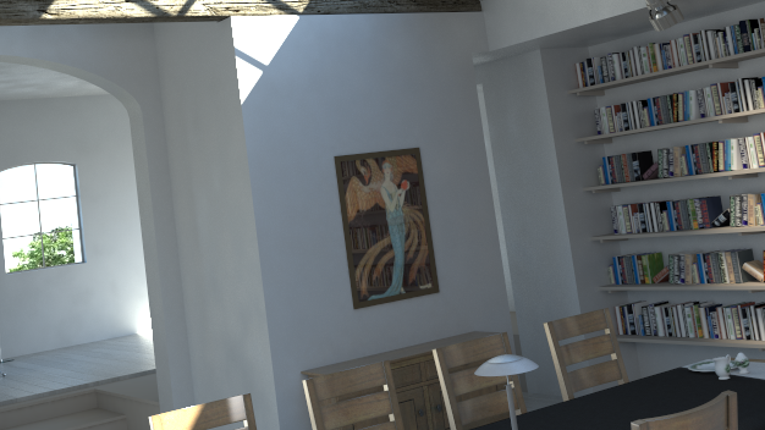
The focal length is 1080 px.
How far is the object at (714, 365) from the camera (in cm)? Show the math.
Edge pixels: (688, 366), (739, 369)
Physical span ≈ 25.1 cm
Apparent span = √((739 − 688)² + (369 − 366)²) = 51 px
Depth = focal length × physical span ÷ apparent span = 1080 × 25.1 ÷ 51 = 531.5 cm
